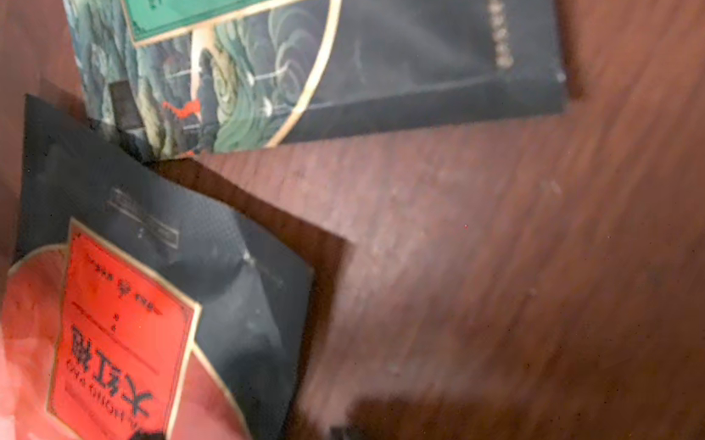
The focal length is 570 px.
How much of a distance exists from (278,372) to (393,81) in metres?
0.052

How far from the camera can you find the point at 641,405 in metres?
0.083

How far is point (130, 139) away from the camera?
0.109 m

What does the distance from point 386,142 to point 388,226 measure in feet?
0.040

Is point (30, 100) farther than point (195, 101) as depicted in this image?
Yes

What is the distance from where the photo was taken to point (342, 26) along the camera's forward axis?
0.277 ft

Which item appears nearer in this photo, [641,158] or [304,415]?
[641,158]

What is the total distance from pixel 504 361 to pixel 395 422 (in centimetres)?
2.1

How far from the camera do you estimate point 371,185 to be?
90 mm

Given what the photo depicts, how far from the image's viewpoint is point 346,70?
0.282 ft

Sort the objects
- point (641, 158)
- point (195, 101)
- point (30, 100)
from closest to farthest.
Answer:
point (641, 158) → point (195, 101) → point (30, 100)

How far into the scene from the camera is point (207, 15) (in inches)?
3.63

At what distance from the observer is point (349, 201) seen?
0.304 ft

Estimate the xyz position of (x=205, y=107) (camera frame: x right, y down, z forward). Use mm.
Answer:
(-27, -19, 98)

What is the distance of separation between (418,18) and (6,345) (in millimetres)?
132

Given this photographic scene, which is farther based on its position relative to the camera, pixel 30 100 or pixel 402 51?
pixel 30 100

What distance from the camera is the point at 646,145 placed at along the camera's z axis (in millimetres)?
75

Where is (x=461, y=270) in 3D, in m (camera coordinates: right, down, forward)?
(0.015, 0.006, 0.088)

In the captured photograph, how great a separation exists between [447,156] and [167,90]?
5.2 cm

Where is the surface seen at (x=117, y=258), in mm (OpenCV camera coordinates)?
(-50, 7, 116)

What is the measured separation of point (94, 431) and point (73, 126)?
6.6cm

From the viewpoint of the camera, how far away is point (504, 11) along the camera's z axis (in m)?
0.076

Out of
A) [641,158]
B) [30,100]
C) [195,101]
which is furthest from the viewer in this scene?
[30,100]
